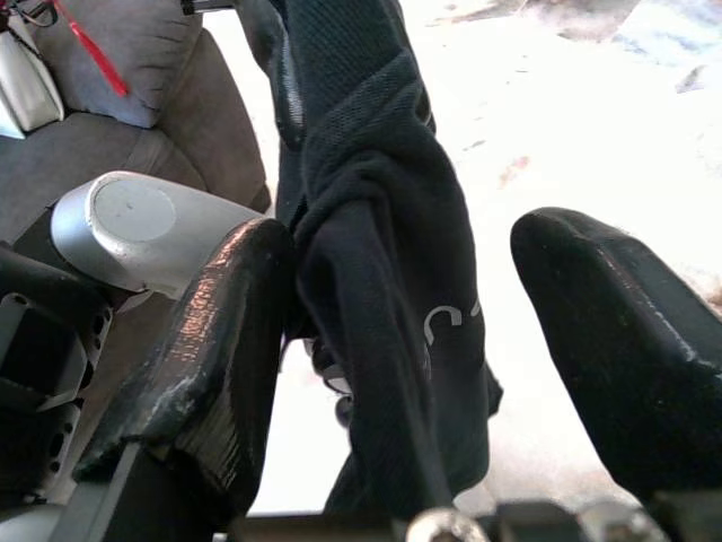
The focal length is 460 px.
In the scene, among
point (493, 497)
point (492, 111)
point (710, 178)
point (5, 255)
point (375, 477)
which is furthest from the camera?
point (492, 111)

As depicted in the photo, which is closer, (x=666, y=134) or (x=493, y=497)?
(x=493, y=497)

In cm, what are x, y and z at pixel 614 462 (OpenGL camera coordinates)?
(3.9, -3.1, -7.0)

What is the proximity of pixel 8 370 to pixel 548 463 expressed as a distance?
70.8 cm

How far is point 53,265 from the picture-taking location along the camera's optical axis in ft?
0.89

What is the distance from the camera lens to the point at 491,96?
115.2 centimetres

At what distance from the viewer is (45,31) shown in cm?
74.6

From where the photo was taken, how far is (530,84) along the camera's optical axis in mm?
1133

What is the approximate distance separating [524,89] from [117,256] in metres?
1.11

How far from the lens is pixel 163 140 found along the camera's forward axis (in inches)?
31.35

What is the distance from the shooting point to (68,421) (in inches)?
9.75

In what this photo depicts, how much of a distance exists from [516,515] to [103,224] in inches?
11.29

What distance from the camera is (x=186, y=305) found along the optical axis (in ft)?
0.21

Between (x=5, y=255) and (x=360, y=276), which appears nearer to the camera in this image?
(x=360, y=276)

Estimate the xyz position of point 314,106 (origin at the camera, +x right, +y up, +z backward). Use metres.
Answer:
(-0.010, 0.034, -0.099)

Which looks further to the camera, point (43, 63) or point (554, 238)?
point (43, 63)

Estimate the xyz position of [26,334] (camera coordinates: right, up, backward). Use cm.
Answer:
(-16.5, -3.5, -22.3)

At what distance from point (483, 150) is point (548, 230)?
1047 mm

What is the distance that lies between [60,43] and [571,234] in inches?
36.40

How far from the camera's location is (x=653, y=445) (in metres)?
0.06

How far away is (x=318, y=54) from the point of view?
0.10 m

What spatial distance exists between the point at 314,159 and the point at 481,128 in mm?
1098

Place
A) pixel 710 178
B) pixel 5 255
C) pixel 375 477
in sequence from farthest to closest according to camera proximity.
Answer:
pixel 710 178, pixel 5 255, pixel 375 477
